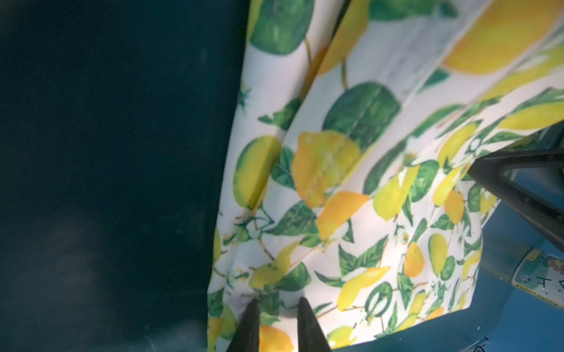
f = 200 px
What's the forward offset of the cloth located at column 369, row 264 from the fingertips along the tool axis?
1.0 centimeters.
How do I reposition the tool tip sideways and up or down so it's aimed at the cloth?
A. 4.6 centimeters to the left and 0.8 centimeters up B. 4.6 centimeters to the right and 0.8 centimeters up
B.
